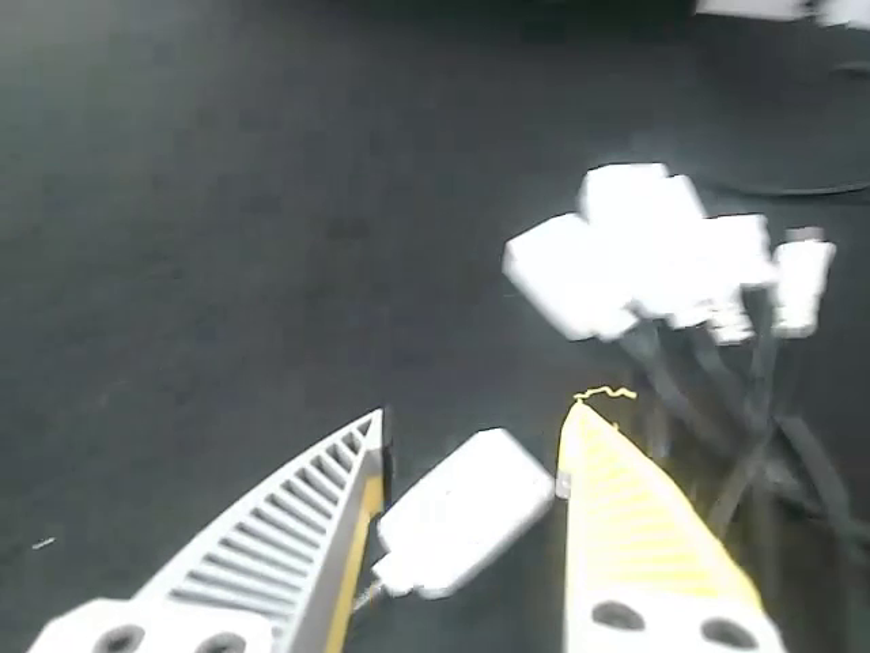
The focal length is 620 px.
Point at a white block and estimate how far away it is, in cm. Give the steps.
Location: (454, 516)
Endpoints: (385, 586), (529, 453)
Size in the image = √((529 - 385)² + (586 - 453)²) = 196 px
Real size ≈ 6.1 cm
Depth = focal length · real size / size in the image = 620 · 6.1 / 196 = 19.3 cm
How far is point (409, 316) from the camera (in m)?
0.256
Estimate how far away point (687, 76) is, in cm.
34.4
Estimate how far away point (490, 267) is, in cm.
27.1
